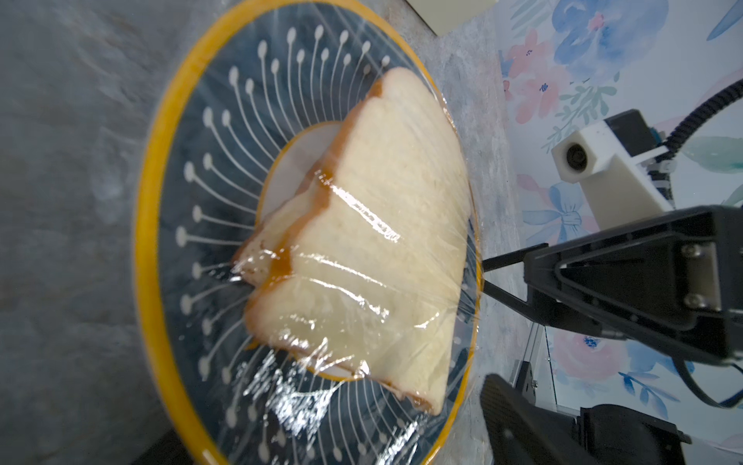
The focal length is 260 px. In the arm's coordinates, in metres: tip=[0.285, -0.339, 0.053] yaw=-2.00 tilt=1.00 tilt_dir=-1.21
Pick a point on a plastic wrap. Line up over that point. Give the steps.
Plastic wrap: at (310, 320)
Going straight down, the gripper lands at: (366, 383)
Error right in the picture: about -0.025 m
Error up in the picture: about 0.024 m
Picture right, in the arm's axes = (cos(yaw), sin(yaw)) = (cos(-2.00), sin(-2.00)) = (-0.416, -0.909)
Picture up, in the arm's axes = (-sin(yaw), cos(yaw)) = (0.909, -0.416)
Move = error right * picture right + error up * picture up = -0.025 * (-0.416, -0.909) + 0.024 * (0.909, -0.416) = (0.032, 0.013) m
New position = tip + move = (0.285, -0.339) + (0.032, 0.013) = (0.317, -0.326) m
Length of the move = sqrt(0.032^2 + 0.013^2) = 0.035 m
Lined up before the move (within 0.02 m)? 0.035 >= 0.02, so no
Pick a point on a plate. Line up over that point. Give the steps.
Plate: at (269, 83)
Going straight down, the gripper lands at: (366, 383)
Error right in the picture: about -0.035 m
Error up in the picture: about 0.104 m
Picture right, in the arm's axes = (cos(yaw), sin(yaw)) = (cos(-2.00), sin(-2.00)) = (-0.416, -0.909)
Picture up, in the arm's axes = (-sin(yaw), cos(yaw)) = (0.909, -0.416)
Move = error right * picture right + error up * picture up = -0.035 * (-0.416, -0.909) + 0.104 * (0.909, -0.416) = (0.109, -0.011) m
New position = tip + move = (0.285, -0.339) + (0.109, -0.011) = (0.394, -0.350) m
Length of the move = sqrt(0.109^2 + (-0.011)^2) = 0.110 m
Lined up before the move (within 0.02 m)? 0.110 >= 0.02, so no
